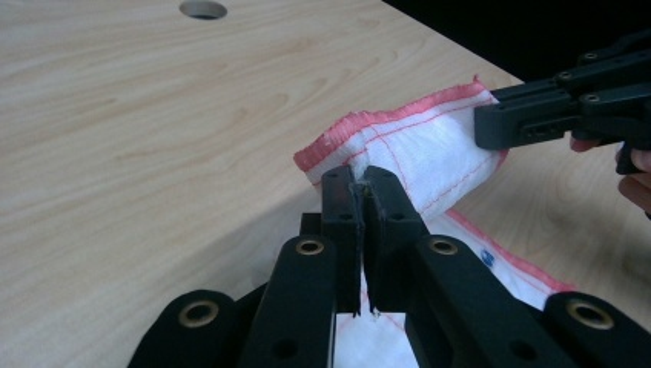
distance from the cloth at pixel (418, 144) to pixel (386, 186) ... 48mm
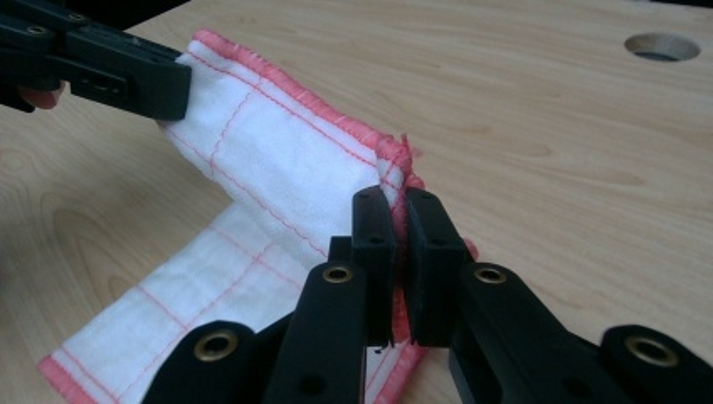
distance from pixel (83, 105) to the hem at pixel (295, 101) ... 340mm
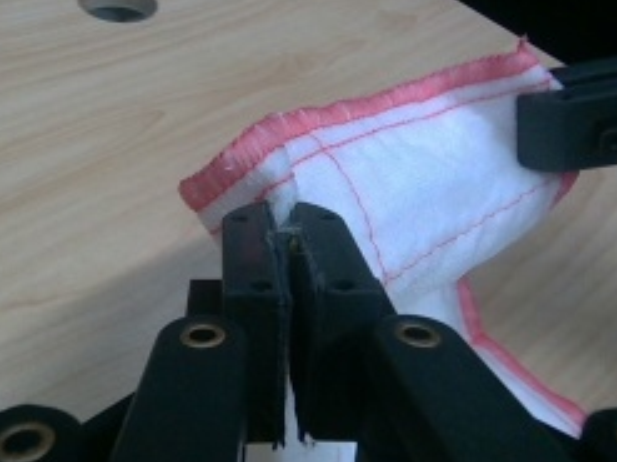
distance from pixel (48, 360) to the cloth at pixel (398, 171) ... 133mm
